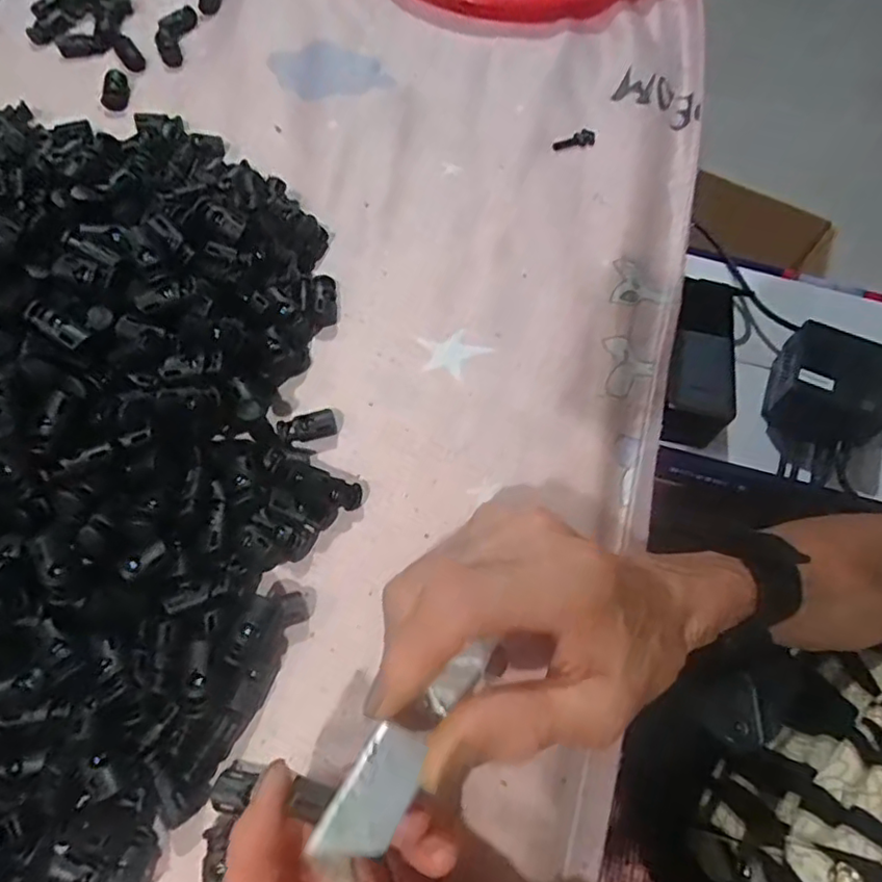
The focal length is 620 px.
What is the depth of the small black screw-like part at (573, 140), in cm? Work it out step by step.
Edge pixels: (552, 143), (595, 136)
Real span ≈ 2.9 cm
Span in pixels = √((595 - 552)² + (143 - 136)²) = 44 px
Depth = focal length × real span / span in pixels = 620 × 2.9 / 44 = 40.9 cm
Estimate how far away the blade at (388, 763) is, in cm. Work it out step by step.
Edge pixels: (472, 644), (353, 859)
Real span ≈ 7.4 cm
Span in pixels = √((472 - 353)² + (859 - 644)²) = 246 px
Depth = focal length × real span / span in pixels = 620 × 7.4 / 246 = 18.7 cm
